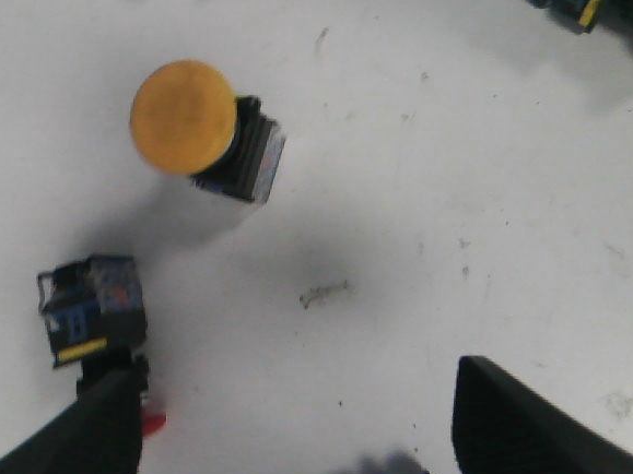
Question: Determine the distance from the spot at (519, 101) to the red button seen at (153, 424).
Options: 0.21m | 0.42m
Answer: 0.21m

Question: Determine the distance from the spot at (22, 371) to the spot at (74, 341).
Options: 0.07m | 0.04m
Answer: 0.07m

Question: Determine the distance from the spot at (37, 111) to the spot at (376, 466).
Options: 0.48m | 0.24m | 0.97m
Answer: 0.24m

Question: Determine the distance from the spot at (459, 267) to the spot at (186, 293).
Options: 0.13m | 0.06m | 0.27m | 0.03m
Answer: 0.13m

